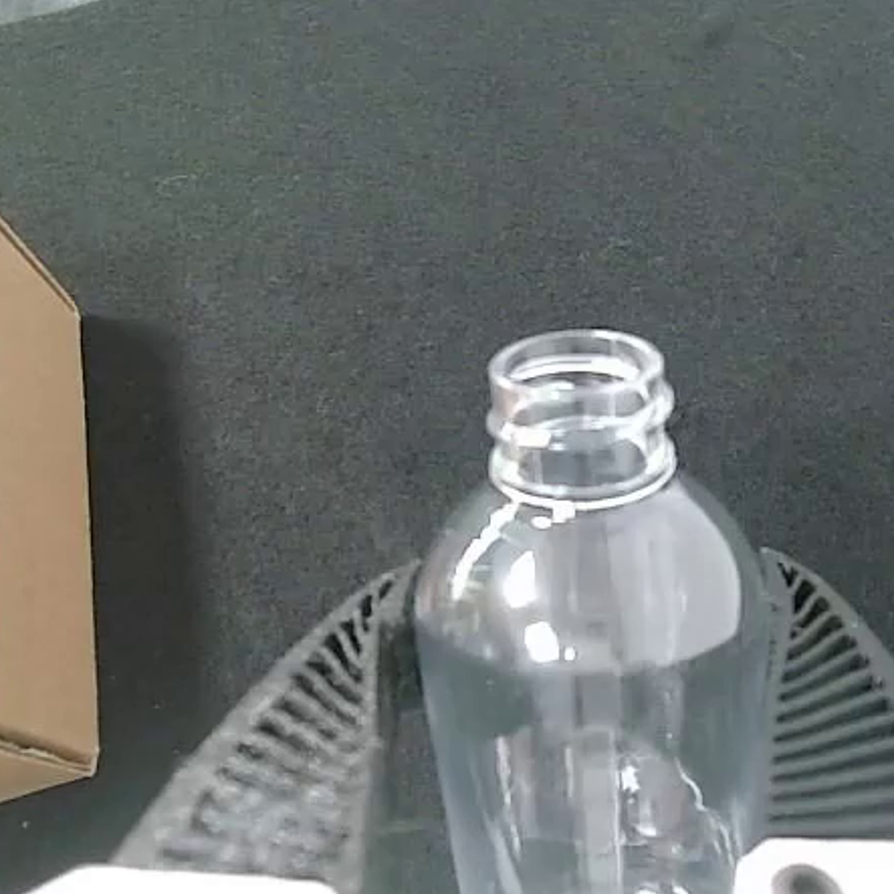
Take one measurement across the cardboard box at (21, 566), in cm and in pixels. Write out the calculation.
True size ≈ 15.5 cm
Edges: (21, 243), (21, 794)
Size in pixels = 794 - 243 = 551 px
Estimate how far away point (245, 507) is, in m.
0.26
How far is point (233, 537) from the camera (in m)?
0.26
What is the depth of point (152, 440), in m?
0.28
